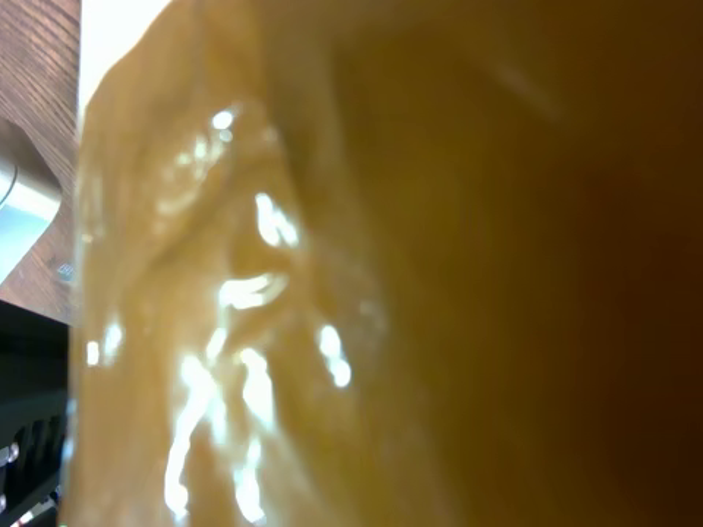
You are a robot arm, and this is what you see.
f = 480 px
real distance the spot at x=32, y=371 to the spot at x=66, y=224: 0.14 m
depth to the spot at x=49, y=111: 0.21 m
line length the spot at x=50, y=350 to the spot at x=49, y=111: 0.12 m
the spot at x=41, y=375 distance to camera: 0.14 m
